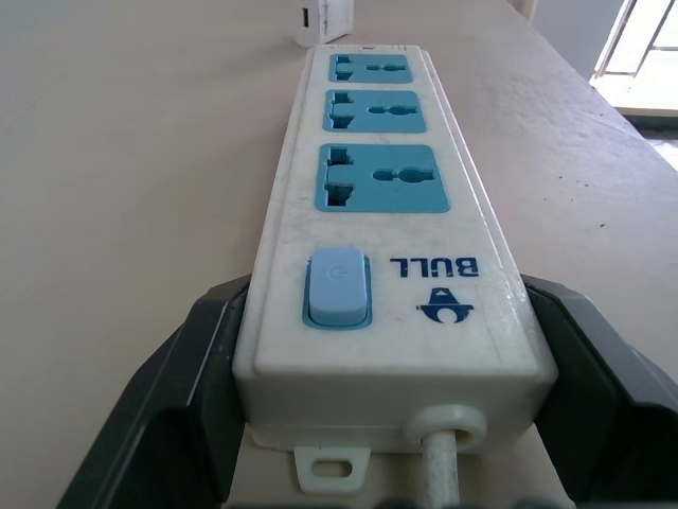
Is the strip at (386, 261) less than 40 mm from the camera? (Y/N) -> N
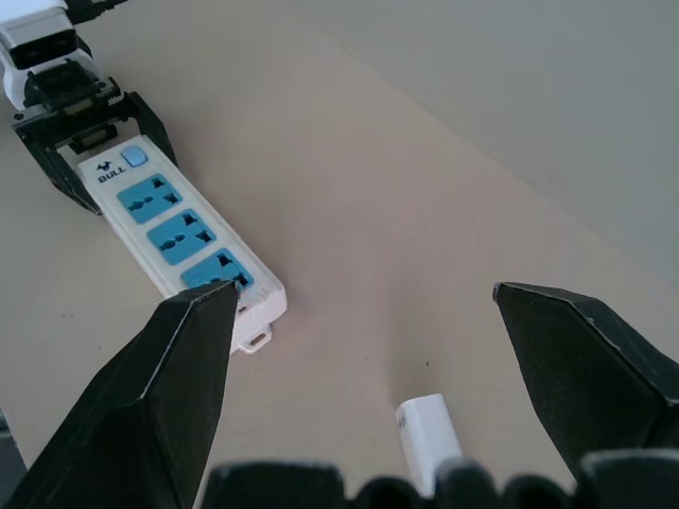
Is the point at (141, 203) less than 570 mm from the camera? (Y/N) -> Y
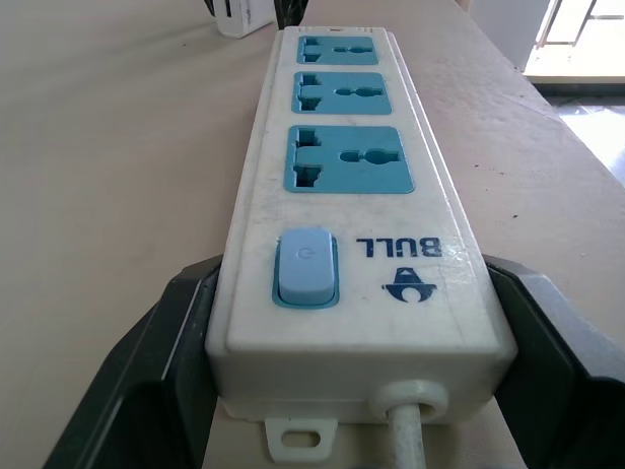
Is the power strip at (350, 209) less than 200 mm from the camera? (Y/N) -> Y
